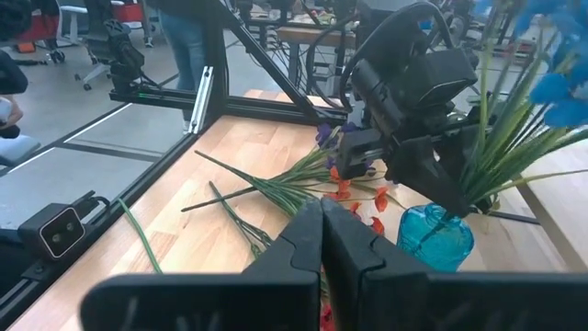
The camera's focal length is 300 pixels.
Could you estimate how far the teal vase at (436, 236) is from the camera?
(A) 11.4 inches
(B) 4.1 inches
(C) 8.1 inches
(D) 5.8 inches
(A)
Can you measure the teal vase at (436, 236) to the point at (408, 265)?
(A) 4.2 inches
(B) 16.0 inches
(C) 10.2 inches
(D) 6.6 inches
(C)
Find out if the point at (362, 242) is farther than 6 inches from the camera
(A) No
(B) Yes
(A)
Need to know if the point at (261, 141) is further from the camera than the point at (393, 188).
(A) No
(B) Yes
(B)
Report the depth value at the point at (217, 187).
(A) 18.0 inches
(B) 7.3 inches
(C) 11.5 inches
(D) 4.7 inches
(A)
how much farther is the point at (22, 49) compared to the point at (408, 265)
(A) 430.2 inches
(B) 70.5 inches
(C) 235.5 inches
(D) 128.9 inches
(D)
